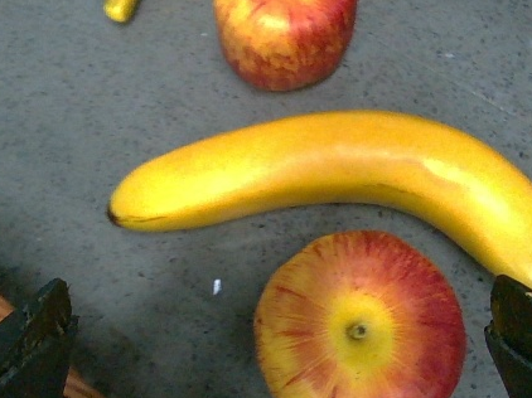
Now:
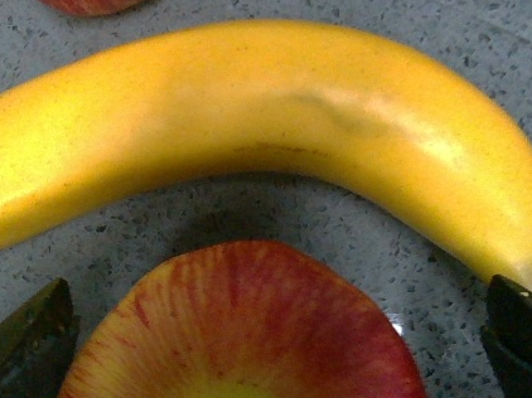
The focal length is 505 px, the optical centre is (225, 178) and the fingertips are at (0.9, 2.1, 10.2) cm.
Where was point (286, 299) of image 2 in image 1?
[394, 257]
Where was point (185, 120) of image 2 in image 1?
[338, 163]
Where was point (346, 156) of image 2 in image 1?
[432, 199]
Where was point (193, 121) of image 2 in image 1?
[342, 165]
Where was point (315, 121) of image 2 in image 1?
[416, 176]
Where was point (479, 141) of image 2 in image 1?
[517, 202]
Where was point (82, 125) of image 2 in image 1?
[276, 157]
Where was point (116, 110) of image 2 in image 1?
[297, 152]
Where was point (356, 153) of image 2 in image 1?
[439, 198]
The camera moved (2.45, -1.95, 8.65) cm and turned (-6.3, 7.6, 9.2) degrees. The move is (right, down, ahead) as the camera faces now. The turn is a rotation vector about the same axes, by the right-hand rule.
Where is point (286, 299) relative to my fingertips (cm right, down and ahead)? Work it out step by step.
In image 1: (394, 257)
Lens distortion: small
Without the rotation = (394, 257) rotated by (6.3, -7.6, -9.2) degrees = (327, 178)
Parallax in y = 178 - 299 = -121 px
Pixels from centre = 178 - 178 = 0 px
Depth = (focal length * move down - pixels from centre * move ahead) / parallax = (505 * (-1.95) - 0 * 8.65) / (-121) = (-984.75 - 0) / (-121) = -984.75 / (-121) = 8.1 cm
Right of the camera = (x - centre x) * depth / focal length = (286 - 225) * 8.1 / 505 = 1.0 cm
Down from the camera = (y - centre y) * depth / focal length = (299 - 178) * 8.1 / 505 = 1.9 cm
From the fingertips = (right, down, depth) - fingertips = (1.0, 1.9, 8.1) - (0.9, 2.1, 10.2) = (0.1, -0.2, -2.1) cm
Would the fingertips close on that exact spot? maybe
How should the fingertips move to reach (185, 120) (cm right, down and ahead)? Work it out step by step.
In image 1: (338, 163)
Lens distortion: small
Without the rotation = (338, 163) rotated by (6.3, -7.6, -9.2) degrees = (262, 96)
Parallax in x = 262 - 185 = 77 px
Pixels from centre = 262 - 225 = 37 px
Depth = (focal length * move right - pixels from centre * move ahead) / parallax = (505 * 2.45 - 37 * 8.65) / 77 = (1237.25 - 320.05) / 77 = 917.2 / 77 = 11.9 cm
Right of the camera = (x - centre x) * depth / focal length = (185 - 225) * 11.9 / 505 = -0.9 cm
Down from the camera = (y - centre y) * depth / focal length = (120 - 178) * 11.9 / 505 = -1.4 cm
From the fingertips = (right, down, depth) - fingertips = (-0.9, -1.4, 11.9) - (0.9, 2.1, 10.2) = (-1.8, -3.5, 1.7) cm
Would the fingertips close on that exact spot? no
